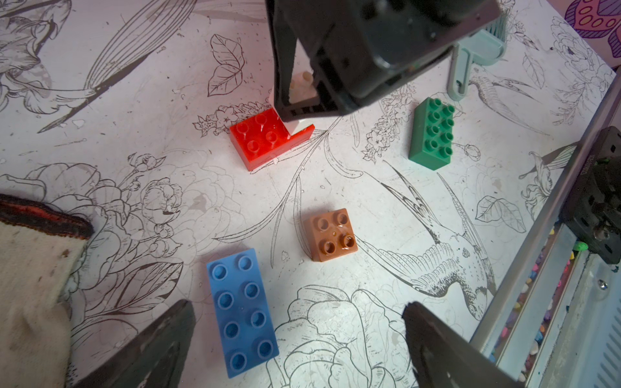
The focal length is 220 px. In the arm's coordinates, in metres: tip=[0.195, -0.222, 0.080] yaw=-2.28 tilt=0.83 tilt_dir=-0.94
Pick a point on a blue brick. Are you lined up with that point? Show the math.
Blue brick: at (238, 291)
Spot straight below the gripper: (277, 295)
Offset right in the picture ≈ -0.028 m
Offset up in the picture ≈ 0.005 m
Picture right, in the arm's axes = (cos(yaw), sin(yaw)) = (cos(-2.28), sin(-2.28)) = (-0.651, -0.759)
Picture up, in the arm's axes = (-sin(yaw), cos(yaw)) = (0.759, -0.651)
Move = offset right * picture right + offset up * picture up = -0.028 * (-0.651, -0.759) + 0.005 * (0.759, -0.651) = (0.022, 0.018) m
New position = tip + move = (0.195, -0.222) + (0.022, 0.018) = (0.217, -0.204) m
Distance to move = sqrt(0.022^2 + 0.018^2) = 0.028 m
Lined up (within 0.02 m)? 0.028 >= 0.02, so no
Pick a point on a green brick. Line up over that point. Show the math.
Green brick: at (432, 128)
Spot straight below the gripper: (277, 295)
Offset right in the picture ≈ 0.149 m
Offset up in the picture ≈ 0.141 m
Picture right, in the arm's axes = (cos(yaw), sin(yaw)) = (cos(-2.28), sin(-2.28)) = (-0.651, -0.759)
Picture up, in the arm's axes = (-sin(yaw), cos(yaw)) = (0.759, -0.651)
Move = offset right * picture right + offset up * picture up = 0.149 * (-0.651, -0.759) + 0.141 * (0.759, -0.651) = (0.010, -0.205) m
New position = tip + move = (0.195, -0.222) + (0.010, -0.205) = (0.205, -0.427) m
Distance to move = sqrt(0.010^2 + (-0.205)^2) = 0.205 m
Lined up before the move (within 0.02 m)? 0.205 >= 0.02, so no
